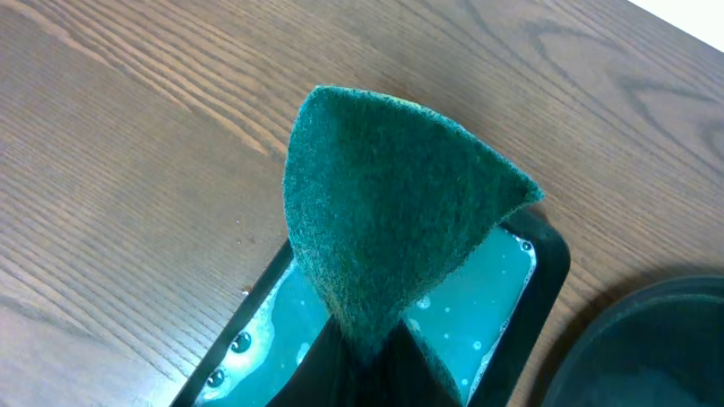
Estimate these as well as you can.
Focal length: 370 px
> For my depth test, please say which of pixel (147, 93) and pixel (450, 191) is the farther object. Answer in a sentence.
Pixel (147, 93) is further.
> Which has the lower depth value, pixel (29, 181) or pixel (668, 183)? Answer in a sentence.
Pixel (29, 181) is nearer.
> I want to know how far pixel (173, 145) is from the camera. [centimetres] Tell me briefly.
29.8cm.
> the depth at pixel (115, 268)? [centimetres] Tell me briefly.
About 27.3cm from the camera.
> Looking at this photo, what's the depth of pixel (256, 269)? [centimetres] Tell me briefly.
Maybe 28.4cm.
